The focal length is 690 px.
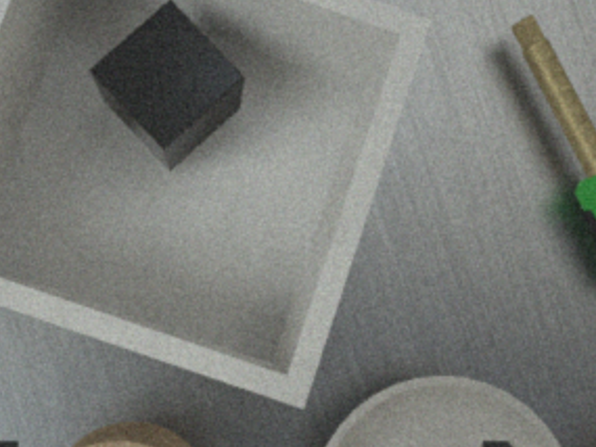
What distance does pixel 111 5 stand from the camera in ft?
0.823

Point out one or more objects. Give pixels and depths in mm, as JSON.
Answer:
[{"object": "block", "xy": [170, 84], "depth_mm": 215}, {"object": "bin", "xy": [109, 199], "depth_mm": 242}]

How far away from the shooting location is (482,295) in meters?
0.257

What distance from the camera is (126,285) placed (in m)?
0.238

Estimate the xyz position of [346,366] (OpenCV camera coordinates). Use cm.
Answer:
(1.7, 5.1, 24.8)

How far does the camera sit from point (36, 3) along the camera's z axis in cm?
21.7

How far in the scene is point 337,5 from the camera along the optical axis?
0.688 ft

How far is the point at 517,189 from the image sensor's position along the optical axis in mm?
264

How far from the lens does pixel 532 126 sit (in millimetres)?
268

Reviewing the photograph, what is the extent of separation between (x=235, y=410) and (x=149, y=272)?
0.057m

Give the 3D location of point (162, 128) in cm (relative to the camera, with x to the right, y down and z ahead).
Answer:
(-4.2, -2.9, 21.3)

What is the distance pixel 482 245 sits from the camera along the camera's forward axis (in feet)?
0.852
